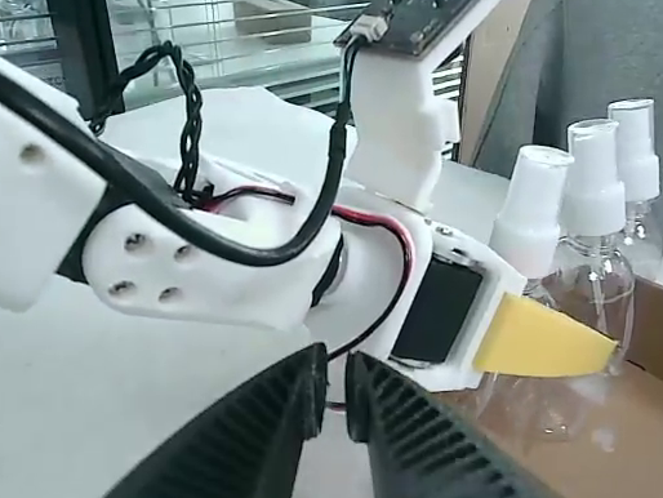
<question>Is the camera more than 6 centimeters away from the spot at <408, 54>?</question>
<answer>yes</answer>
<question>Please give distance of the spot at <548, 391> from the spot at <88, 225>. Report lengths in centimetres. Tell me briefly.</question>
<answer>~27.3 centimeters</answer>
<question>what depth is the spot at <548, 391> at
Report lengths in centimetres. Tell me briefly.</question>
<answer>Estimated at 31.5 centimeters.</answer>
<question>Range to the spot at <524, 390> (centimetres)? Tell me briefly.</question>
<answer>Estimated at 31.7 centimeters.</answer>
<question>Quick one: depth of the spot at <262, 319> (centimetres)? Tell me briefly.</question>
<answer>Roughly 14.3 centimeters.</answer>
<question>What's the range from the camera to the spot at <186, 333> (centimetres)? Tell me briefly.</question>
<answer>It's about 36.0 centimeters away.</answer>
<question>Quick check: how far is the spot at <377, 48> from the spot at <524, 390> (centimetres)? Tell me briefly.</question>
<answer>Close to 22.9 centimeters.</answer>
